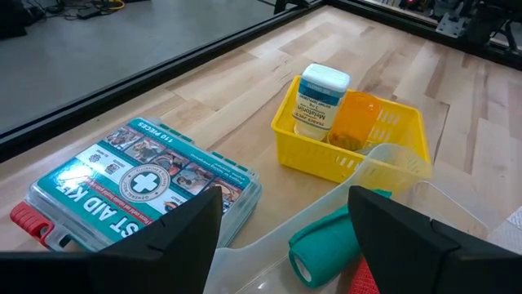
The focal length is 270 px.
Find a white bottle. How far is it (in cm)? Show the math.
Location: (320, 101)
Endpoints: (297, 94), (337, 109)
Size in the image = √((337 - 297)² + (109 - 94)²) = 43 px
True size ≈ 4.4 cm
Depth = focal length × true size / size in the image = 270 × 4.4 / 43 = 27.6 cm
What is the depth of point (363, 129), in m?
0.30
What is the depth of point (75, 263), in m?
0.04
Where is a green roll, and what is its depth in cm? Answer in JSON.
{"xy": [326, 240], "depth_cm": 20.2}
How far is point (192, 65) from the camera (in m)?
0.41
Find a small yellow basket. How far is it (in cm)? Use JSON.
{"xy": [318, 158], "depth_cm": 26.0}
